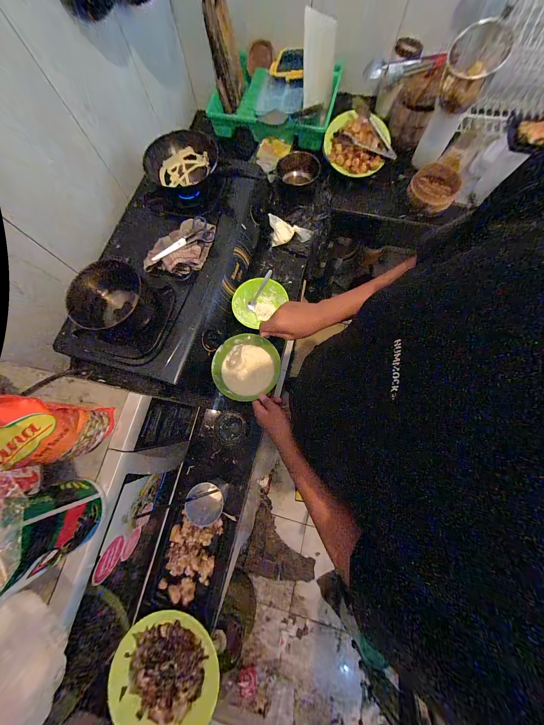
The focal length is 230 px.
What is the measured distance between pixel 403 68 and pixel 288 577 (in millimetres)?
2057

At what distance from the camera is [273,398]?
563 millimetres

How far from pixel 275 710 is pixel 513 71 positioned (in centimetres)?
259.7

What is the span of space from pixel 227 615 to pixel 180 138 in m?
1.85

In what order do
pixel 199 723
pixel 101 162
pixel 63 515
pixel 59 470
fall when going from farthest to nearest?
pixel 101 162 > pixel 199 723 > pixel 59 470 > pixel 63 515

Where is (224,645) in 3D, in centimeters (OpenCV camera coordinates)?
(-19.2, 114.8, 93.6)

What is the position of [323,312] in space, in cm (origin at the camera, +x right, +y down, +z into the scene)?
(10.4, -10.2, 47.0)

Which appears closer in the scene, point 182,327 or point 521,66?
point 182,327

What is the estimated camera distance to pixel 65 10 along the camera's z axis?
505 millimetres

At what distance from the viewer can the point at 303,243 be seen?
0.75 meters

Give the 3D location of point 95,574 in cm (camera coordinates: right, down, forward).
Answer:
(-25.8, 31.0, 33.9)

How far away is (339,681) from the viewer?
113.0 cm

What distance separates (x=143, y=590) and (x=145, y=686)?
0.489ft

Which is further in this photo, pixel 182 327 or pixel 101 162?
pixel 101 162

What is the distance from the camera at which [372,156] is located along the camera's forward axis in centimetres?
75.5

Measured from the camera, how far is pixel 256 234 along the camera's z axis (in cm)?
71.7

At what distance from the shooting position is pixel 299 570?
3.931 feet

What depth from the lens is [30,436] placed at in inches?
9.84

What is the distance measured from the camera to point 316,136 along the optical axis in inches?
31.53

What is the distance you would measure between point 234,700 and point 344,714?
55.0 cm

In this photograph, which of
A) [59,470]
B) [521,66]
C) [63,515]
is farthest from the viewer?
[521,66]

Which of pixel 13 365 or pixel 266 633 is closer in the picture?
pixel 13 365

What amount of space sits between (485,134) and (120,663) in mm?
1688
